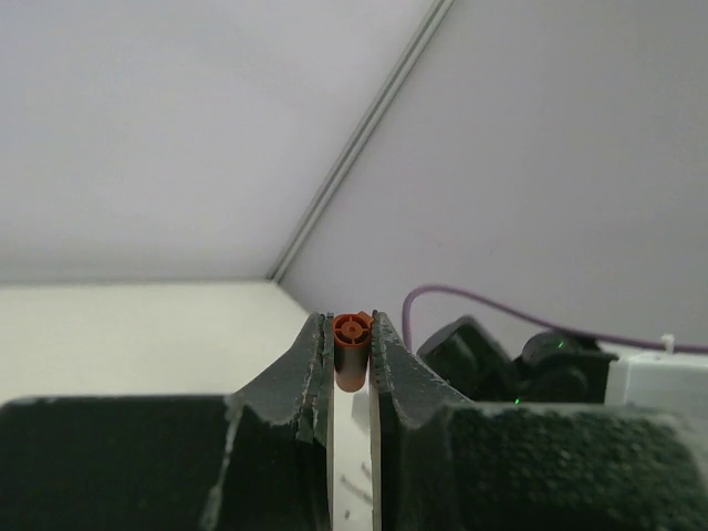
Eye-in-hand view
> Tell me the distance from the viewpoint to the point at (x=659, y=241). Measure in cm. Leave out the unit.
67.0
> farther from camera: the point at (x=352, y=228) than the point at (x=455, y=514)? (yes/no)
Yes
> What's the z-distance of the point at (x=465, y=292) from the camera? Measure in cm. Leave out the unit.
81.9
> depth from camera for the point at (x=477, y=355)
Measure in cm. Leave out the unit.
42.0
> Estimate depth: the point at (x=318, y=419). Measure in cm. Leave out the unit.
7.6
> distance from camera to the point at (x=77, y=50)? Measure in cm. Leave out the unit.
45.3
